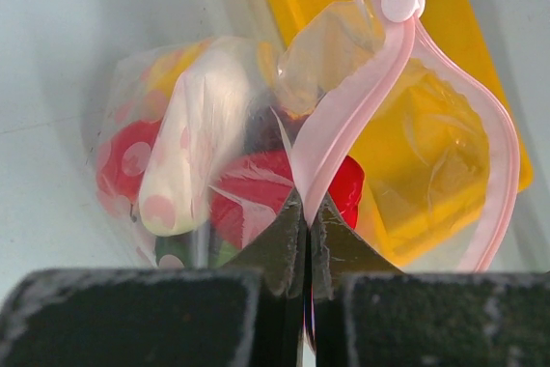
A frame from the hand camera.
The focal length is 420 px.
Seen through the back of a slide of this image, which side holds the zip-top bag at (449, 144), right or left?
(1) left
(2) right
1
With col = int(2 * x / width), which index would the zip-top bag at (449, 144) get, column 0 or column 1?
(1) column 0
(2) column 1
2
